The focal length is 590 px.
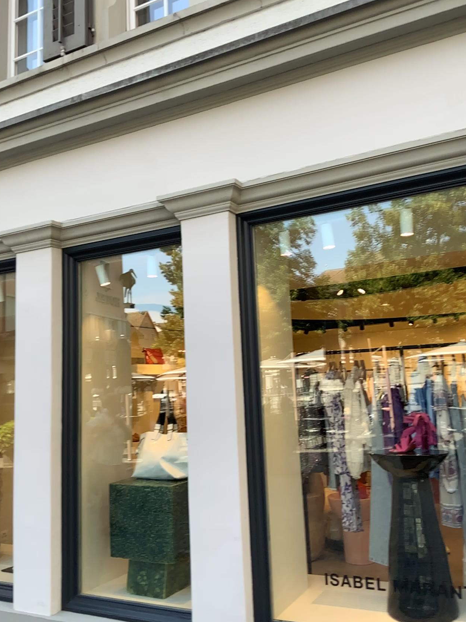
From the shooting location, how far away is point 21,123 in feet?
12.2

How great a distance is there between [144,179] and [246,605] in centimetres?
235

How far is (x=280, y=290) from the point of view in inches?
155

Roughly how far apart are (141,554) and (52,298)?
1.75 meters

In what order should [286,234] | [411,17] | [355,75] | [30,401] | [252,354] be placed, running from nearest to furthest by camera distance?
[411,17] → [355,75] → [252,354] → [30,401] → [286,234]

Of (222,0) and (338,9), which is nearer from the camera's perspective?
(338,9)

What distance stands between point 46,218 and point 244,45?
1.66m

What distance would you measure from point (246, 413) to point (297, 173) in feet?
4.13

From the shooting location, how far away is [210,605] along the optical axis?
2993 millimetres

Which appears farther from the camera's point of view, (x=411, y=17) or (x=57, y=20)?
(x=57, y=20)

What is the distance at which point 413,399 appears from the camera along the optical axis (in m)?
3.74

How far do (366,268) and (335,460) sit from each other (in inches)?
49.6

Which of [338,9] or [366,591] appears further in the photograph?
[366,591]

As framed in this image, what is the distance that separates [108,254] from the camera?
385 centimetres

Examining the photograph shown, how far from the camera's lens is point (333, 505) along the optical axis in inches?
150

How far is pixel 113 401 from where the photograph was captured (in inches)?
158

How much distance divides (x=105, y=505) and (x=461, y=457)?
7.44 feet

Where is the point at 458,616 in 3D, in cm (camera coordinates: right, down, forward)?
(110, 149, 291)

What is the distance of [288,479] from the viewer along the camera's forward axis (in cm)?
350

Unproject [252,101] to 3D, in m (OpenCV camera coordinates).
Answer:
(0.11, -1.12, 3.16)

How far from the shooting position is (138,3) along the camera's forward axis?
13.5ft

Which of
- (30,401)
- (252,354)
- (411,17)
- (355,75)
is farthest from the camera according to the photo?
(30,401)

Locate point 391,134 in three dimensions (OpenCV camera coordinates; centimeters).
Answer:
(75, -83, 278)
